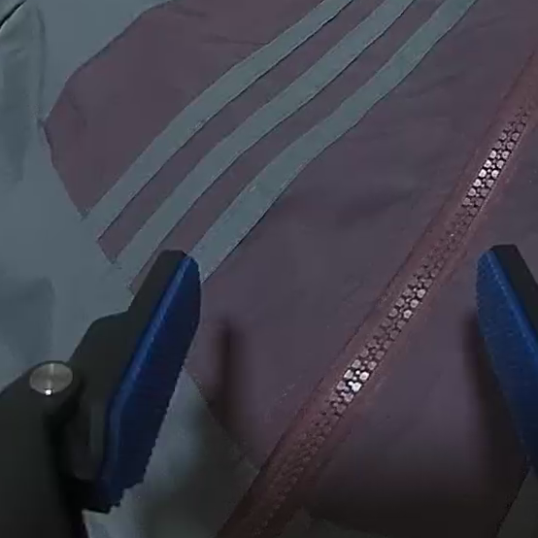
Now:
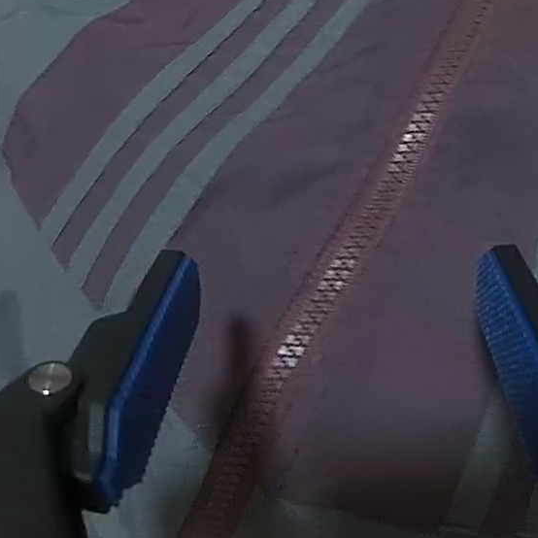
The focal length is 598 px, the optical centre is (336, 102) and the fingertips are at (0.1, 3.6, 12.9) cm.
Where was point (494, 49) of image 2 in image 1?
out of view
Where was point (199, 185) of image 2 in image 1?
[269, 198]
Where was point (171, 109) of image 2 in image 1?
[239, 112]
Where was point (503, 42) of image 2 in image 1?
out of view
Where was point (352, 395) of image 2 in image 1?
[407, 425]
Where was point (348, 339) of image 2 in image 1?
[410, 369]
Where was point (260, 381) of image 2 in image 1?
[321, 403]
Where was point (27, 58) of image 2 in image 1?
[82, 35]
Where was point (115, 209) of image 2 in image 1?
[173, 210]
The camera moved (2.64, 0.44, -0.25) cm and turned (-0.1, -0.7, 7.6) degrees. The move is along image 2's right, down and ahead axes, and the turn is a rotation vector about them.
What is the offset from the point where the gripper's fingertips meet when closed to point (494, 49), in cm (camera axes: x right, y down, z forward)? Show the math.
In image 1: out of view, so can't triangulate
Depth by eye ≈ 18.4 cm
Right of the camera ≈ 5.0 cm
Down from the camera ≈ -1.7 cm
From the fingertips = (right, down, depth) - fingertips = (5.0, -1.7, 18.4) - (0.1, 3.6, 12.9) = (4.9, -5.3, 5.5) cm
Between the fingers? no
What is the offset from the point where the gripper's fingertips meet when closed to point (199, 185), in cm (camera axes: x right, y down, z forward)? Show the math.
In image 1: (269, 198)
Lens distortion: small
Corrected for the turn = (269, 198) rotated by (0.1, 0.7, -7.6) degrees = (290, 204)
Shift in x = 290 - 199 = 91 px
Pixels from centre = 290 - 336 = -46 px
Depth = (focal length × move right - pixels from centre × move ahead) / shift = (598 × 2.64 - (-46) × (-0.25)) / 91 = (1578.72 - 11.5) / 91 = 1567.22 / 91 = 17.2 cm
Right of the camera ≈ -4.1 cm
Down from the camera ≈ 2.5 cm
From the fingertips = (right, down, depth) - fingertips = (-4.1, 2.5, 17.2) - (0.1, 3.6, 12.9) = (-4.2, -1.1, 4.3) cm
Between the fingers? no
